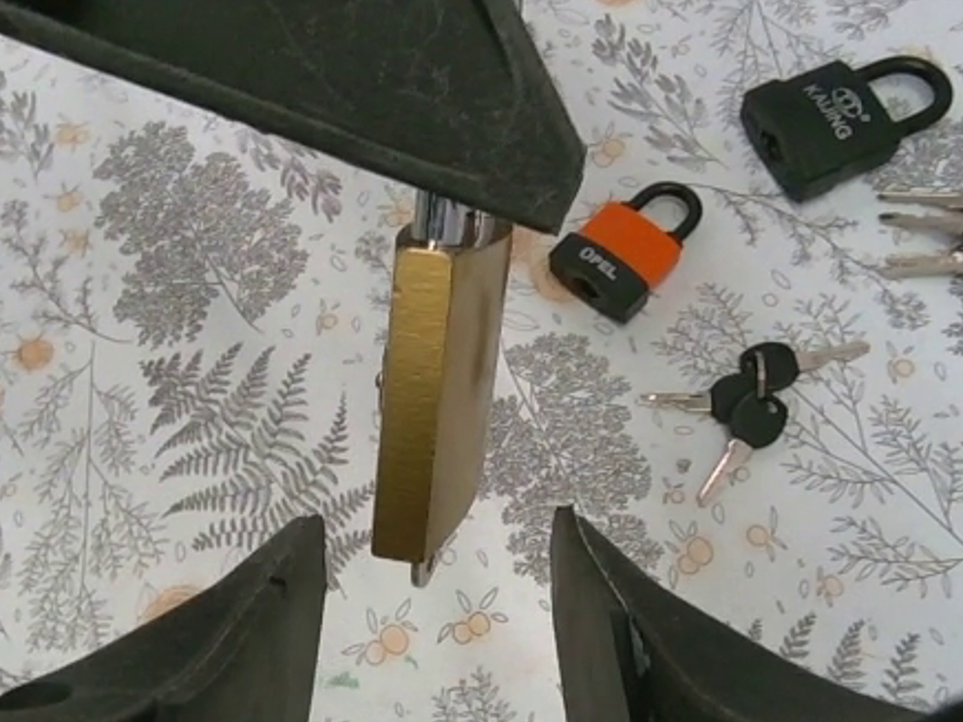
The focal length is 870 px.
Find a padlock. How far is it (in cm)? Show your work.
Location: (822, 126)
Edges: (761, 153), (938, 68)
Span in the image = sqrt((938 - 761)**2 + (153 - 68)**2) = 196 px
Real span ~ 9.1 cm
Depth = focal length * real span / span in the image = 870 * 9.1 / 196 = 40.4 cm
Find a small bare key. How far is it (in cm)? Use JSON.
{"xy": [758, 418], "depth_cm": 35.8}
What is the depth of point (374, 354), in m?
0.41
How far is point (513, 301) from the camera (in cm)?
40.9
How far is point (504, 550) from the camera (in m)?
0.37
